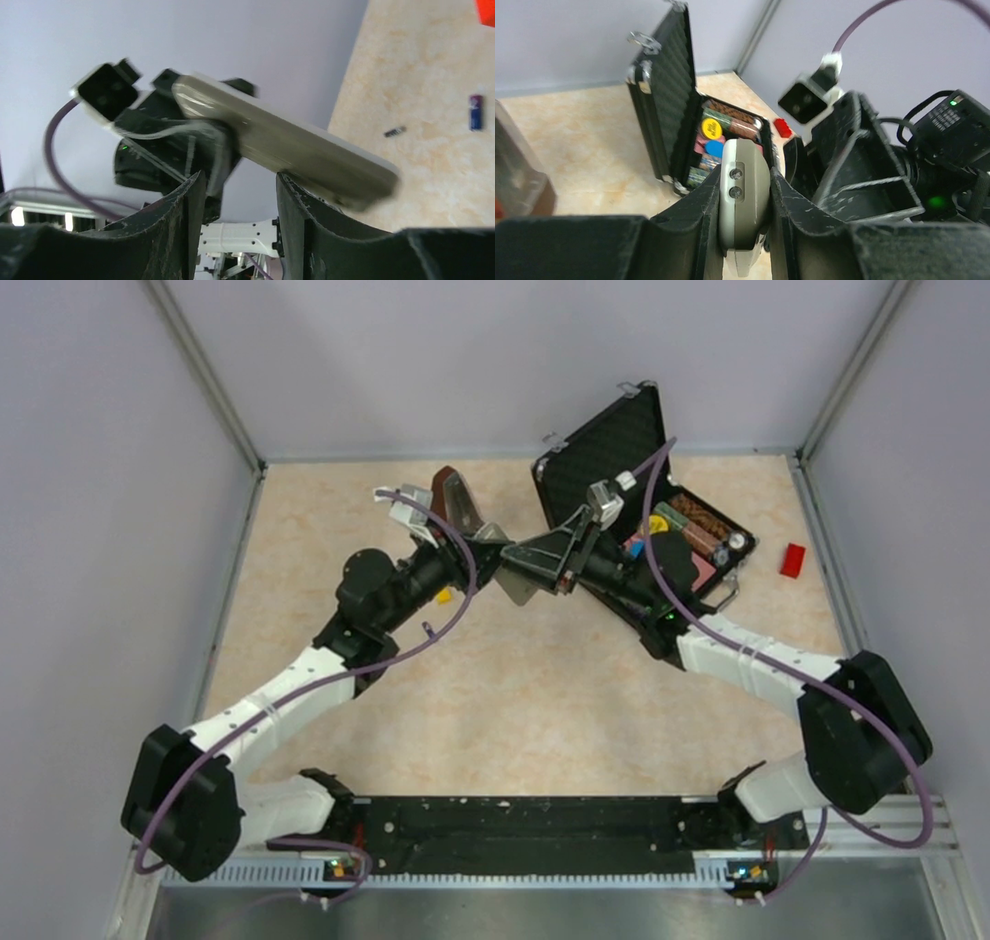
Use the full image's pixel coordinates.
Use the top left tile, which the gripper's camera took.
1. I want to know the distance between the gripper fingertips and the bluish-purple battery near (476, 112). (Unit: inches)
12.4 in
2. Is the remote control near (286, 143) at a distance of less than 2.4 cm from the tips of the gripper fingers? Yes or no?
no
